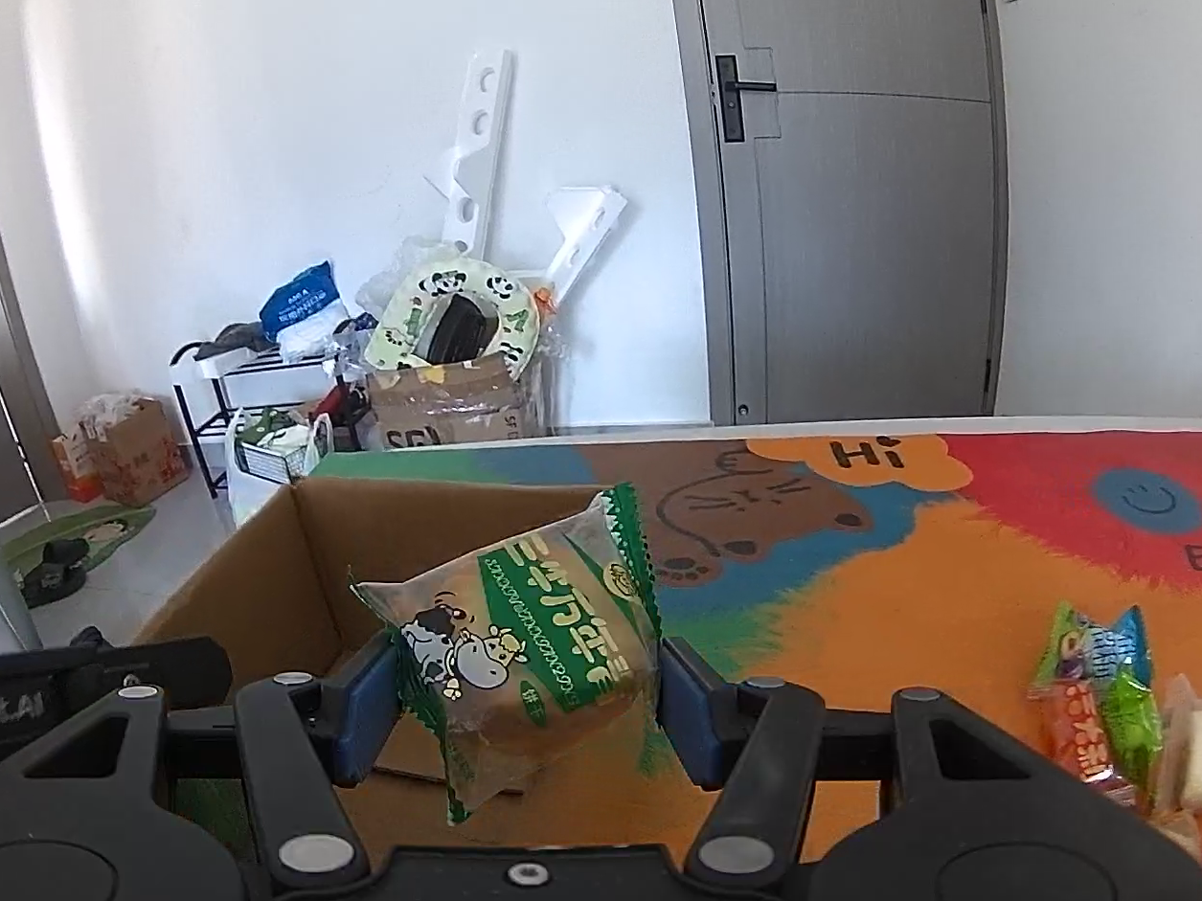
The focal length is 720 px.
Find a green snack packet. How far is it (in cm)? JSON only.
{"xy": [526, 642], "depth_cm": 13.0}
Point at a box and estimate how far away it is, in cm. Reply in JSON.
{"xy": [137, 457], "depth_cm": 221.6}
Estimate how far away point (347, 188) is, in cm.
185.1
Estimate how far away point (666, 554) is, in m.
0.401
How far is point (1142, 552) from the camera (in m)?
0.309
